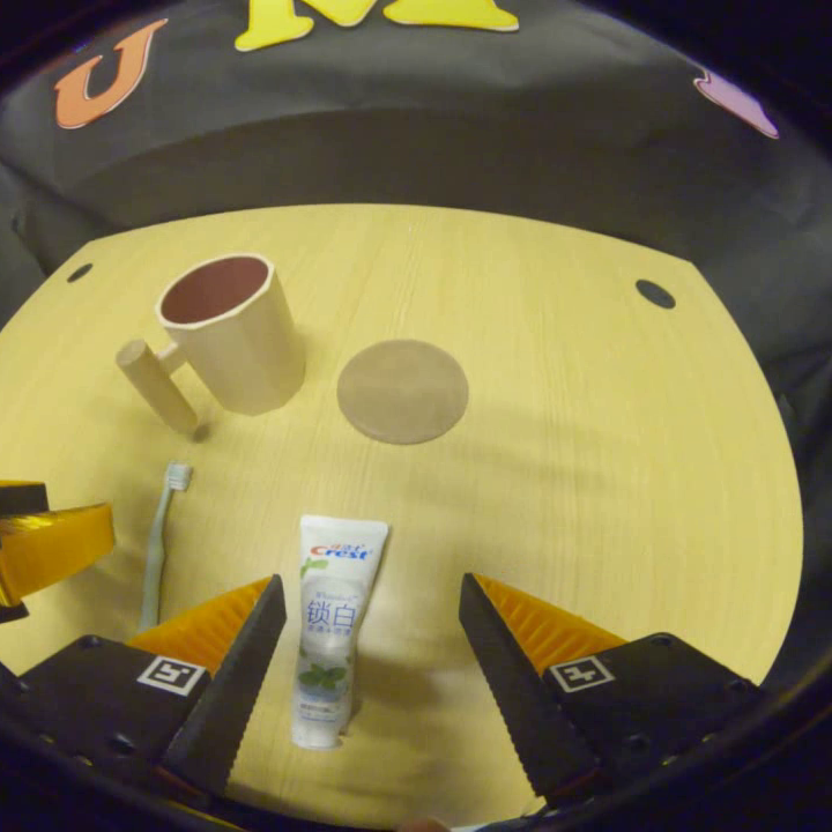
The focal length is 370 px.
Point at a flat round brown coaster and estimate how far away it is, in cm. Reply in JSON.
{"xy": [402, 391], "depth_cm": 24.0}
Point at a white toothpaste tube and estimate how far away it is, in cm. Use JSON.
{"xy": [332, 624], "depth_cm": 15.5}
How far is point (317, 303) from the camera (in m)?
0.304
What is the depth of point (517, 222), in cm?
38.9
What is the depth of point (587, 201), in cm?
34.5
